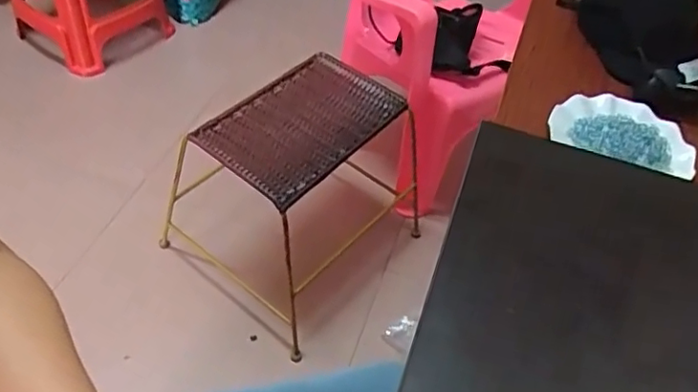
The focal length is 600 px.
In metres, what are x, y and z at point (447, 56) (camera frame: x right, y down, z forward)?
(0.201, -0.283, 1.217)

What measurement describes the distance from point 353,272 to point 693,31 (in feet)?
2.524

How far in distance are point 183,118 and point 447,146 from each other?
2.695 ft

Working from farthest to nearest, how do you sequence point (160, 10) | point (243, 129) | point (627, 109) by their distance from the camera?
point (160, 10)
point (243, 129)
point (627, 109)

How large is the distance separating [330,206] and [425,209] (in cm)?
22.1

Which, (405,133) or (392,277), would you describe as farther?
(392,277)

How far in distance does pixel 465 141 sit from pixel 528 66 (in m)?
0.253

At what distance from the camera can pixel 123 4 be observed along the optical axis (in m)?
1.678

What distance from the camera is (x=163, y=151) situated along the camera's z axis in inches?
67.32

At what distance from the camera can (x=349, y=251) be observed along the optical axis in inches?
51.10

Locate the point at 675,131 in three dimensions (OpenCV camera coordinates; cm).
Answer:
(42.4, -8.4, 77.8)

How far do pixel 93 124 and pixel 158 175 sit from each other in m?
0.258

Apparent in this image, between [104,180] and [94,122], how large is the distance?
171 millimetres

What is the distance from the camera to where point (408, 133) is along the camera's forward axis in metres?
1.120

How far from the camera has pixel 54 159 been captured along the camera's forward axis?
1.777m

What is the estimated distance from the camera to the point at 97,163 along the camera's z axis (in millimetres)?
1775

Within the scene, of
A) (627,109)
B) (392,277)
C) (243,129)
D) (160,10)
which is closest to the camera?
(627,109)

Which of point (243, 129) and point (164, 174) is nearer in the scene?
point (243, 129)

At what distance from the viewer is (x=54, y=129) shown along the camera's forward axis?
1.773 meters

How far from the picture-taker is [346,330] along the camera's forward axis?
1.290 meters

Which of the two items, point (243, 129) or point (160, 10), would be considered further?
point (160, 10)

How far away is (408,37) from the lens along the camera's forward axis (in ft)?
3.502

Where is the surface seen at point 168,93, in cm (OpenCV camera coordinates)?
(-51.0, -29.1, 169.4)
